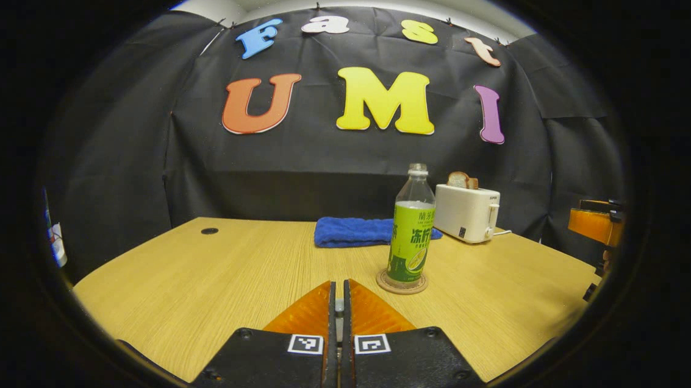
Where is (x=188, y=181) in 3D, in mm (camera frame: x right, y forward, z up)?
(-627, 594, 67)

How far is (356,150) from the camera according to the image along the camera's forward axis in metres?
0.624

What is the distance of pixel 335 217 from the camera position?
0.643m

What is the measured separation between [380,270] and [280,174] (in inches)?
18.27

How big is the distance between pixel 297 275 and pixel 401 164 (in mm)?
506

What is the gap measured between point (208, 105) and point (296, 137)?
439 millimetres

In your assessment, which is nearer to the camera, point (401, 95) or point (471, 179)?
point (471, 179)

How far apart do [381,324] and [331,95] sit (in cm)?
71.8

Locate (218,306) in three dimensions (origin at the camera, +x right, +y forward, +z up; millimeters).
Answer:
(-167, 174, -166)

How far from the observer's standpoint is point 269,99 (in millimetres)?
606

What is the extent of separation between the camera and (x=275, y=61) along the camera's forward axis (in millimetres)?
600

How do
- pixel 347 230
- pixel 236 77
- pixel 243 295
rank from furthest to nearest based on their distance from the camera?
pixel 236 77 → pixel 347 230 → pixel 243 295

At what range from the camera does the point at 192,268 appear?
0.250 metres

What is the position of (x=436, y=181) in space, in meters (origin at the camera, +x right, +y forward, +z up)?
(0.324, 0.637, 0.055)

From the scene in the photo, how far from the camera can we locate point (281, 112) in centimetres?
60.9

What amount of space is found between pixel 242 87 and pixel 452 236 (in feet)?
3.174

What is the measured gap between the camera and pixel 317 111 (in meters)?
0.614

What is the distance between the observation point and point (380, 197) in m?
0.639

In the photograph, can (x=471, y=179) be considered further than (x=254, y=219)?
No

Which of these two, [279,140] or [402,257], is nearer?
[402,257]

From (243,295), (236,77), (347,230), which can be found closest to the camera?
(243,295)

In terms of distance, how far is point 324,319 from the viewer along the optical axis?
0.087 metres

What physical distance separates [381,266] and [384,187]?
1.124ft
